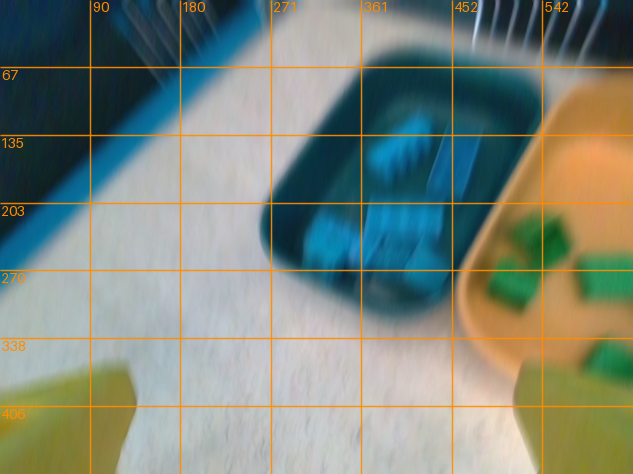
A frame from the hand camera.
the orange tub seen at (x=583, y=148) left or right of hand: right
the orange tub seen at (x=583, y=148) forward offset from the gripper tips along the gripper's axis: 26.4 centimeters
